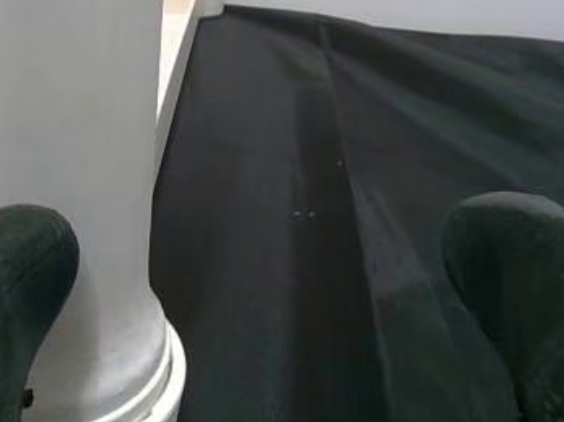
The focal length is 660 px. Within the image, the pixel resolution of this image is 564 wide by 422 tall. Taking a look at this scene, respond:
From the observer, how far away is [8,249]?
3.09 inches

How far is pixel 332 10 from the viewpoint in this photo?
1.917ft

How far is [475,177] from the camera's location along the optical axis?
342mm

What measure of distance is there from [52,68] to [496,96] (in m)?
0.36

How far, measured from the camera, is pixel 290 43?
494 millimetres

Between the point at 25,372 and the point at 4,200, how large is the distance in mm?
36

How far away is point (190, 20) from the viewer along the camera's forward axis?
44.9 centimetres

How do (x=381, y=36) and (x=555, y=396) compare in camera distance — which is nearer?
(x=555, y=396)

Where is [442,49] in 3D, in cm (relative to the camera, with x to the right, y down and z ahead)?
(12.1, -12.5, 51.3)

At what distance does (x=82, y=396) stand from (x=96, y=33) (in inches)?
2.66

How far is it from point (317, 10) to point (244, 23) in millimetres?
83

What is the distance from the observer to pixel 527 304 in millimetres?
82

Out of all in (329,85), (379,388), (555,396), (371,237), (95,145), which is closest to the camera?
(555,396)

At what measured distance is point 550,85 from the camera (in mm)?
481

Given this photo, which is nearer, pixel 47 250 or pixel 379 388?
pixel 47 250

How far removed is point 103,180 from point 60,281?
0.079 feet

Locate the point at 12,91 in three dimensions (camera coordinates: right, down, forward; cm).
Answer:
(-4.3, -1.9, 10.0)

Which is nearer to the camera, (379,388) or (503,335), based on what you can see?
(503,335)

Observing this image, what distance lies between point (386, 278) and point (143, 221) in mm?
149

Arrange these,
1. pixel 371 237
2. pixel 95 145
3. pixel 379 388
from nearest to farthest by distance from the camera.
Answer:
1. pixel 95 145
2. pixel 379 388
3. pixel 371 237

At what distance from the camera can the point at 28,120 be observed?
0.10 meters

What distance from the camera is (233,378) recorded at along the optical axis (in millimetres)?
200

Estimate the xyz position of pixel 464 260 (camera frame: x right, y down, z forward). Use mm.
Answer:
(26, 7, 101)
